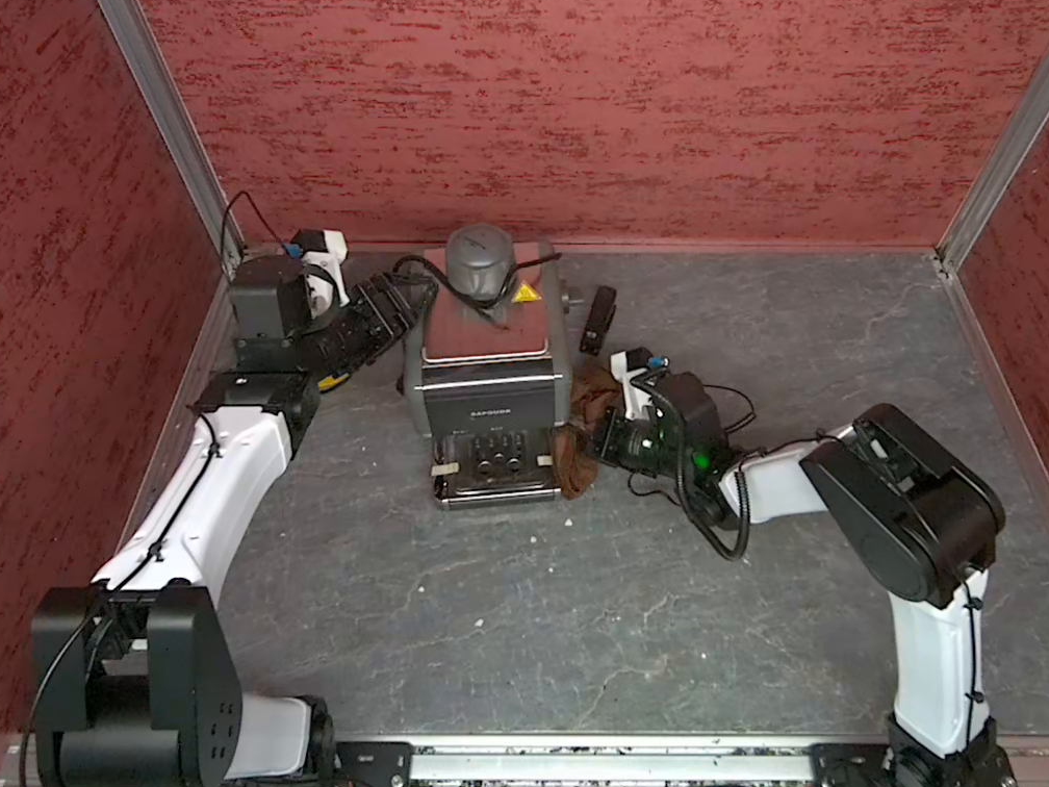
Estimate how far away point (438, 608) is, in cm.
87.0
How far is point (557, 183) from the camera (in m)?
1.16
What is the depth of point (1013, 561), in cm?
91.2
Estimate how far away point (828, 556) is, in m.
0.91
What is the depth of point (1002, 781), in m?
0.76
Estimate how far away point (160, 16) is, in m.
0.96
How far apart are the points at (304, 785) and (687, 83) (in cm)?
90.9
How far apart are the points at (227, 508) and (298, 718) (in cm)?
25.1
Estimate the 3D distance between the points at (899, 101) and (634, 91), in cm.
37.4
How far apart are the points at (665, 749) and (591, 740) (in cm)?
7.8
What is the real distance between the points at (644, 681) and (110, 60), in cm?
98.2
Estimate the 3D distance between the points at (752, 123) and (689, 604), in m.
0.66
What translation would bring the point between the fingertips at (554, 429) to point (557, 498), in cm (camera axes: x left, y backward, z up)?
-0.4, 1.1, -8.5
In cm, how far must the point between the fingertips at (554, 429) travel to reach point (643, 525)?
16.2
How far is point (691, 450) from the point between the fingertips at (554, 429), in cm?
22.0
